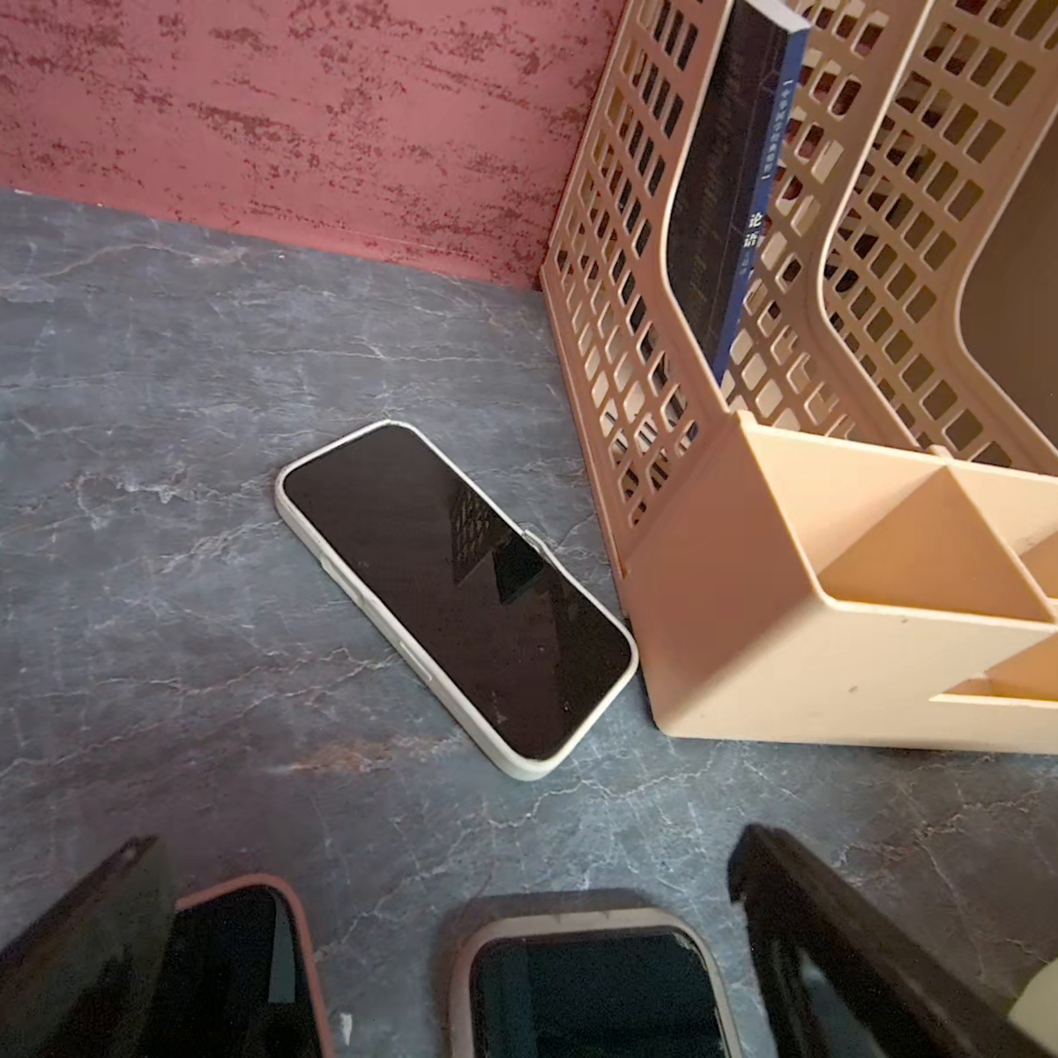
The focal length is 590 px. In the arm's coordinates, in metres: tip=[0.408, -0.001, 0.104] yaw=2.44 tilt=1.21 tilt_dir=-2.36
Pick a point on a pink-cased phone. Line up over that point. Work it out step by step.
Pink-cased phone: at (240, 972)
Spot straight below the gripper: (380, 956)
Error right in the image ≈ -0.036 m
Error up in the image ≈ -0.005 m
Image right, in the arm's axes = (cos(yaw), sin(yaw)) = (cos(2.44), sin(2.44)) = (-0.764, 0.645)
Image up, in the arm's axes = (-sin(yaw), cos(yaw)) = (-0.645, -0.764)
Move = error right × image right + error up × image up = -0.036 × (-0.764, 0.645) + (-0.005) × (-0.645, -0.764) = (0.031, -0.019) m
Goal = tip + move = (0.408, -0.001) + (0.031, -0.019) = (0.439, -0.020) m
Length of the move = √(0.031² + (-0.019)²) = 0.036 m
Lined up to begin with (within 0.02 m)? 0.036 ≥ 0.02, so no
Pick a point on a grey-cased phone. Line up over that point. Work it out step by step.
Grey-cased phone: at (588, 989)
Spot straight below the gripper: (380, 956)
Error right in the image ≈ 0.055 m
Error up in the image ≈ -0.007 m
Image right, in the arm's axes = (cos(yaw), sin(yaw)) = (cos(2.44), sin(2.44)) = (-0.764, 0.645)
Image up, in the arm's axes = (-sin(yaw), cos(yaw)) = (-0.645, -0.764)
Move = error right × image right + error up × image up = 0.055 × (-0.764, 0.645) + (-0.007) × (-0.645, -0.764) = (-0.038, 0.041) m
Goal = tip + move = (0.408, -0.001) + (-0.038, 0.041) = (0.370, 0.040) m
Length of the move = √((-0.038)² + 0.041²) = 0.056 m
Lined up to begin with (within 0.02 m)? 0.056 ≥ 0.02, so no
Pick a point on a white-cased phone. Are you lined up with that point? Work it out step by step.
White-cased phone: at (456, 597)
Spot straight below the gripper: (380, 956)
Error right in the image ≈ 0.019 m
Error up in the image ≈ 0.109 m
Image right, in the arm's axes = (cos(yaw), sin(yaw)) = (cos(2.44), sin(2.44)) = (-0.764, 0.645)
Image up, in the arm's axes = (-sin(yaw), cos(yaw)) = (-0.645, -0.764)
Move = error right × image right + error up × image up = 0.019 × (-0.764, 0.645) + 0.109 × (-0.645, -0.764) = (-0.085, -0.071) m
Goal = tip + move = (0.408, -0.001) + (-0.085, -0.071) = (0.323, -0.072) m
Length of the move = √((-0.085)² + (-0.071)²) = 0.111 m
Lined up (within 0.02 m)? 0.111 ≥ 0.02, so no
